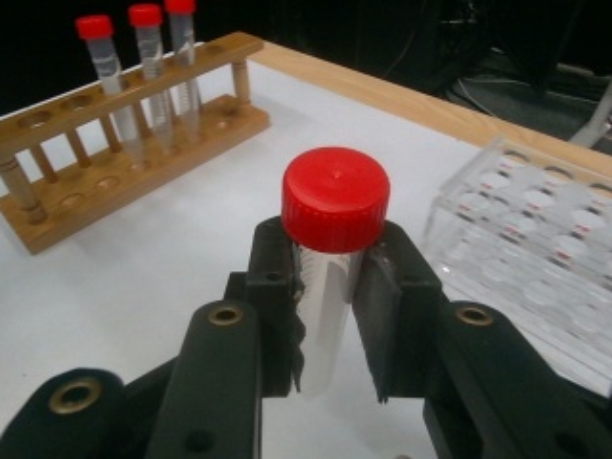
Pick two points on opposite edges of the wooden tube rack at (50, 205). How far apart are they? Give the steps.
Actual size ≈ 21.6 cm
Edge pixels: (8, 190), (249, 96)
Apparent size = √((249 − 8)² + (190 − 96)²) = 259 px
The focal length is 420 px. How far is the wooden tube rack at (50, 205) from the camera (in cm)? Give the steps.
Depth = focal length × actual size ÷ apparent size = 420 × 21.6 ÷ 259 = 35.0 cm
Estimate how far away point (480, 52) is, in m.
1.86
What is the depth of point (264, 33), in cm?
157.1
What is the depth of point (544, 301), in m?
0.23
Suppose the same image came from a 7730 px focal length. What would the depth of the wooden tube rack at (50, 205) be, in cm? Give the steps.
Depth = focal length × actual size ÷ apparent size = 7730 × 21.6 ÷ 259 = 644.7 cm
